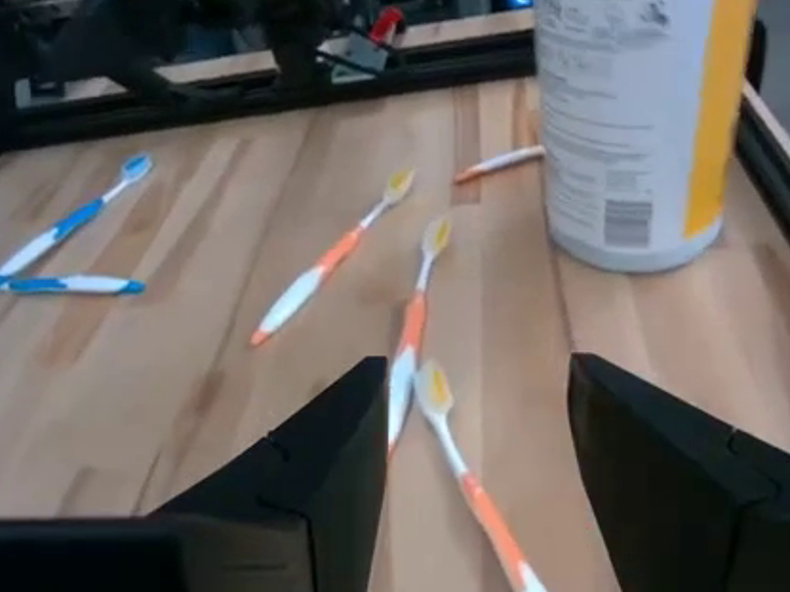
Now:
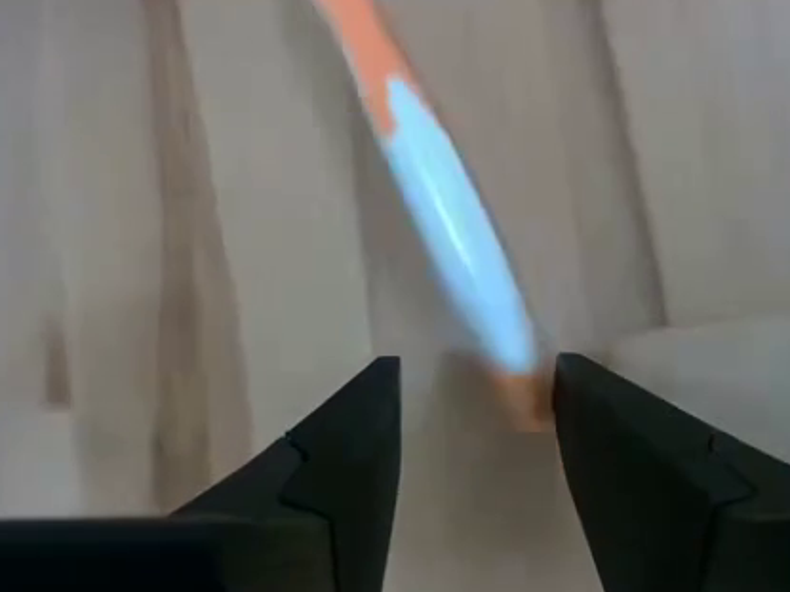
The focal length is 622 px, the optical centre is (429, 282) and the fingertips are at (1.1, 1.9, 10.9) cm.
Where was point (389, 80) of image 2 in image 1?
[520, 564]
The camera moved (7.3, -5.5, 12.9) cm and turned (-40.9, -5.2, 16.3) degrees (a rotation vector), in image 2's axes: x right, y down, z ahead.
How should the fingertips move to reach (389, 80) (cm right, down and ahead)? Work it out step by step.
Match in image 1: (520, 564)
Lens distortion: small
Without the rotation = (520, 564) rotated by (40.9, 5.2, -16.3) degrees = (586, 59)
Shift in x = 586 - 389 = 197 px
Pixels from centre = 586 - 429 = 157 px
Depth = (focal length × move right - pixels from centre × move ahead) / shift = (622 × 7.3 - 157 × 12.9) / 197 = (4540.6 - 2025.3) / 197 = 2515.3 / 197 = 12.8 cm
Right of the camera = (x - centre x) × depth / focal length = (389 - 429) × 12.8 / 622 = -0.8 cm
Down from the camera = (y - centre y) × depth / focal length = (80 - 282) × 12.8 / 622 = -4.2 cm
From the fingertips = (right, down, depth) - fingertips = (-0.8, -4.2, 12.8) - (1.1, 1.9, 10.9) = (-1.9, -6.1, 1.9) cm
Would the fingertips close on that exact spot? no
